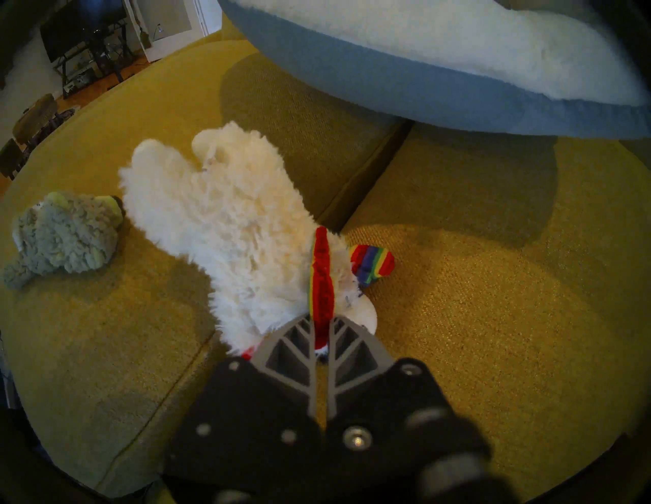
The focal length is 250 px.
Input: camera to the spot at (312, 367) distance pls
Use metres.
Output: About 0.081 metres.
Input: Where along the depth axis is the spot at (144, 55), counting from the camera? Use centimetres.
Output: 261.0 centimetres, roughly.
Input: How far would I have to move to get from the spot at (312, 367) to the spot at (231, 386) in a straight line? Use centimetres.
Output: Around 2.7 centimetres, point to point.
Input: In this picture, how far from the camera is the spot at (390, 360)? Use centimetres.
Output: 8.0 centimetres, roughly.
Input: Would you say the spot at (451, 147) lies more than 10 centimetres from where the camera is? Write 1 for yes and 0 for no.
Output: 1
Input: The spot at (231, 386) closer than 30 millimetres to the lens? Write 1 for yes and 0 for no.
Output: 0
